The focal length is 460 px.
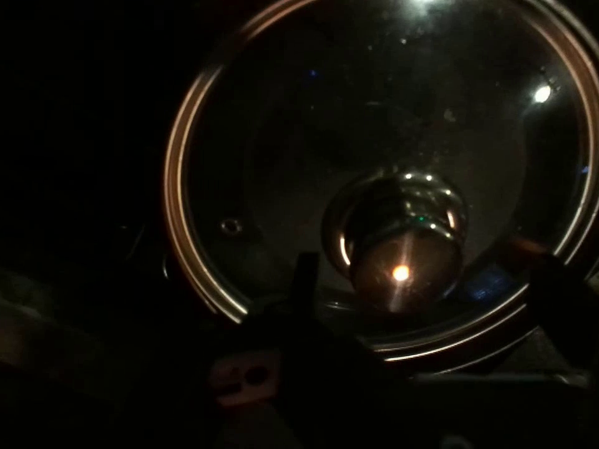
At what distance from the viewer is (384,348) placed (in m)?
0.199

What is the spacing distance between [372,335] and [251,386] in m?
0.096

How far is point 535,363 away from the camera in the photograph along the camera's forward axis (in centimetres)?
34.8

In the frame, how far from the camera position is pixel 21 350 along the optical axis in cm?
31.4

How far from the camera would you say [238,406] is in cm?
11.5

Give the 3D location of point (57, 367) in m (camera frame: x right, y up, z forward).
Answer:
(-0.160, -0.095, 0.317)

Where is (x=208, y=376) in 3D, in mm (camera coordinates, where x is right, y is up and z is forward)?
(-19, -32, 99)

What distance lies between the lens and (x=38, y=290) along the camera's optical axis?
320mm

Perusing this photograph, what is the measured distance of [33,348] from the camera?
1.043ft

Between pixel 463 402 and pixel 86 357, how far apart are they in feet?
1.004

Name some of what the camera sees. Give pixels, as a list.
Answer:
- round metal knob (403, 287)
- pan (492, 346)

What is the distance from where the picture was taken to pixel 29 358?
0.313m

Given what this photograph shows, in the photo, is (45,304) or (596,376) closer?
(596,376)

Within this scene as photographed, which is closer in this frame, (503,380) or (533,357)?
(503,380)

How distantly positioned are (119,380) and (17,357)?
6.3 centimetres

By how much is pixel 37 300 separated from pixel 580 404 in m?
0.334

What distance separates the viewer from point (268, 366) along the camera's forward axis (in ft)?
0.381
